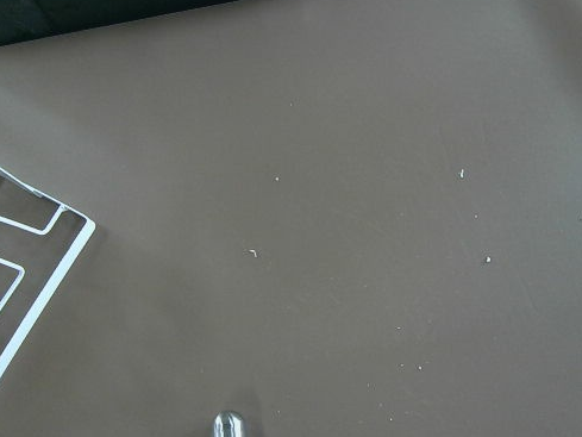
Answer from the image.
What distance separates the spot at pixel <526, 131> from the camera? 17.5 inches.
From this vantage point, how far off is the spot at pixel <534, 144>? 17.4 inches.
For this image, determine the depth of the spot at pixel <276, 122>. 18.1 inches.
